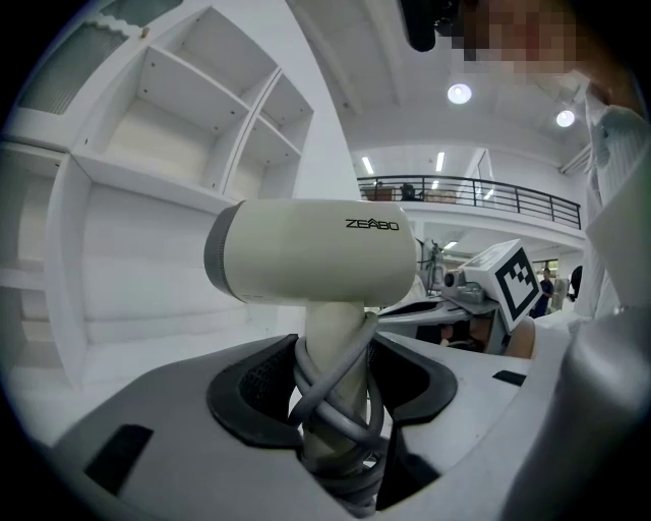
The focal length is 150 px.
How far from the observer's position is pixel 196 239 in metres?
0.497

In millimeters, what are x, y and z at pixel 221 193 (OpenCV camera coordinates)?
(-297, -182, 359)

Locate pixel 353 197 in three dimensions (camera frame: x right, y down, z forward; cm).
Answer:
(32.2, -79.1, 188.6)

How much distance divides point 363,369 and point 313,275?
64mm

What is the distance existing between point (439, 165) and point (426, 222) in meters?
2.274

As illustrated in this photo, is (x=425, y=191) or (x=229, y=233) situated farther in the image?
(x=425, y=191)

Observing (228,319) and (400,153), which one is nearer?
(228,319)

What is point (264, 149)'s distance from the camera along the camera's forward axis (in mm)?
561

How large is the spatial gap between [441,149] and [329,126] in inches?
172.94

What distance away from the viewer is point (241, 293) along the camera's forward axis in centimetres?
8.1

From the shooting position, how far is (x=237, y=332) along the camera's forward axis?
599mm

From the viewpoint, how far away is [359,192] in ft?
6.815

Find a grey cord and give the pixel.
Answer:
[342,416]

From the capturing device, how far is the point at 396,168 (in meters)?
4.250

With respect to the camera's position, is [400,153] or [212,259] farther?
[400,153]

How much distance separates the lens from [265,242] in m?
0.074

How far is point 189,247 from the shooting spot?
1.559 feet

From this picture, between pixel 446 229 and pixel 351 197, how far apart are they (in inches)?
117.72
